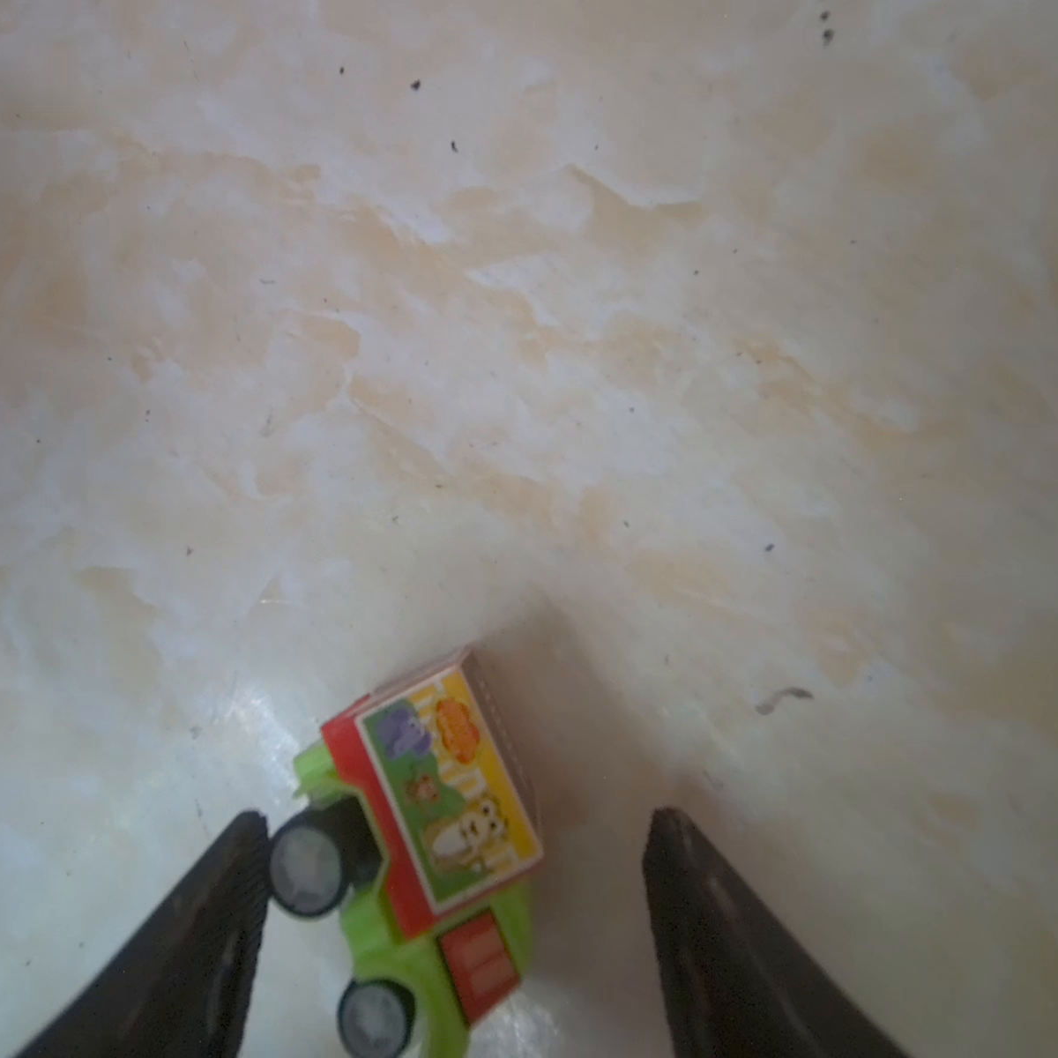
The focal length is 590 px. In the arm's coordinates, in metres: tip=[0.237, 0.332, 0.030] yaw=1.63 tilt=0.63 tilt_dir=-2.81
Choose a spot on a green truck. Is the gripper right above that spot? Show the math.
Green truck: at (444, 816)
Spot straight below the gripper: (449, 840)
Gap right in the image ≈ 0.001 m
Gap up in the image ≈ 0.006 m
Image right, in the arm's axes = (cos(yaw), sin(yaw)) = (cos(1.63), sin(1.63)) = (-0.059, 0.998)
Image up, in the arm's axes = (-sin(yaw), cos(yaw)) = (-0.998, -0.059)
Move = gap right × image right + gap up × image up = 0.001 × (-0.059, 0.998) + 0.006 × (-0.998, -0.059) = (-0.006, 0.001) m
Goal = tip + move = (0.237, 0.332) + (-0.006, 0.001) = (0.231, 0.333) m
Distance to move = √((-0.006)² + 0.001²) = 0.006 m
Lined up (within 0.02 m)? 0.006 < 0.02, so yes
